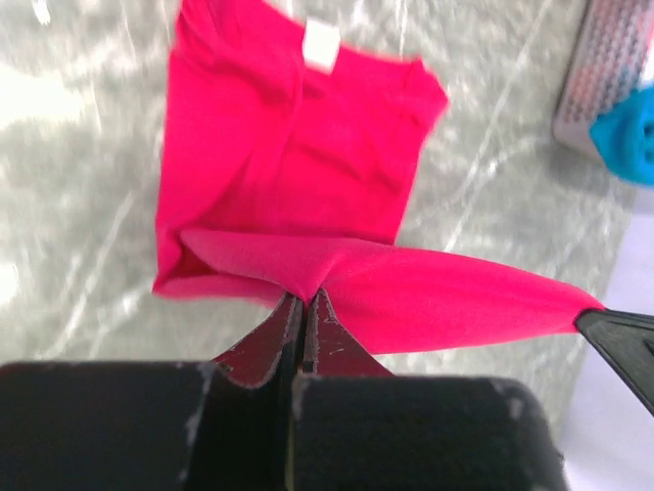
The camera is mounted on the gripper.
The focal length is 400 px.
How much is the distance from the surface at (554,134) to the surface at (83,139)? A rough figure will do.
494 millimetres
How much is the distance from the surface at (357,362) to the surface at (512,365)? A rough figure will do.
558 millimetres
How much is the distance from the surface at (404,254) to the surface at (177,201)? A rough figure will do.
166 millimetres
